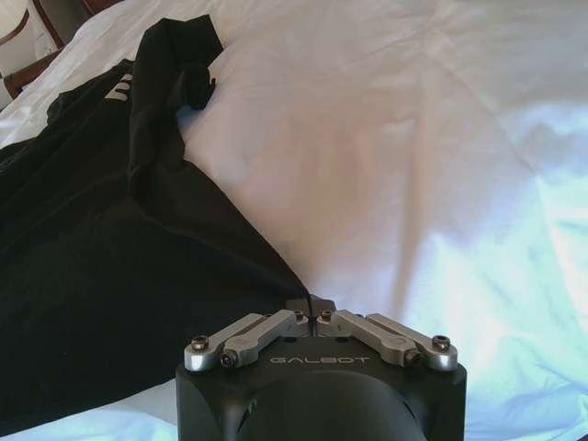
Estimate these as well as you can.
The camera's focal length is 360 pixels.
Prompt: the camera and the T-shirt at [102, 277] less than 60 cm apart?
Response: yep

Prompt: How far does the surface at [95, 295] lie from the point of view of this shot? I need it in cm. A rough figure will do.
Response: 30 cm

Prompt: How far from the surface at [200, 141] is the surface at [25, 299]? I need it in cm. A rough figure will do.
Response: 23 cm

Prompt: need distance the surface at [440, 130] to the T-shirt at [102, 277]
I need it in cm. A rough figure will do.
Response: 30 cm

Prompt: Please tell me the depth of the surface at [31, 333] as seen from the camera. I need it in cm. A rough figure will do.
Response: 30 cm

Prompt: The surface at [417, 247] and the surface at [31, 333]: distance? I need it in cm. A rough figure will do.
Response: 32 cm

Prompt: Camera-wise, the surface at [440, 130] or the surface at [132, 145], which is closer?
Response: the surface at [440, 130]

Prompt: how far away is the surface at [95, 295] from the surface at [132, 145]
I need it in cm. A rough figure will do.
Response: 17 cm

